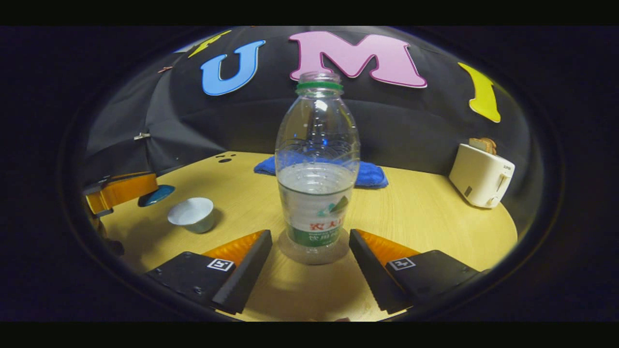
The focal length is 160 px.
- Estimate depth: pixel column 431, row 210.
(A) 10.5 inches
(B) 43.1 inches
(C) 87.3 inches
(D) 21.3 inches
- A
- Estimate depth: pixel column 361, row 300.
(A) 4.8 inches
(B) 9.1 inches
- A
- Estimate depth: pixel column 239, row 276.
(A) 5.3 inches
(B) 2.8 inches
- B
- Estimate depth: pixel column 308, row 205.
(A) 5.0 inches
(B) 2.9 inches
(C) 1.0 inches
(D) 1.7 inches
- A
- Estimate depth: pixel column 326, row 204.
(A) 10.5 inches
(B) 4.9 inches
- B
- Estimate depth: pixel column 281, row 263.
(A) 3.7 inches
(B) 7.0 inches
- B
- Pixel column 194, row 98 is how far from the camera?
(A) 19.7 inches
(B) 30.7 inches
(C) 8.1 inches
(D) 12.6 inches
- A
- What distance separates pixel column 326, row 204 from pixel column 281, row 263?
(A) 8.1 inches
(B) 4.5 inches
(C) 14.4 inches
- B
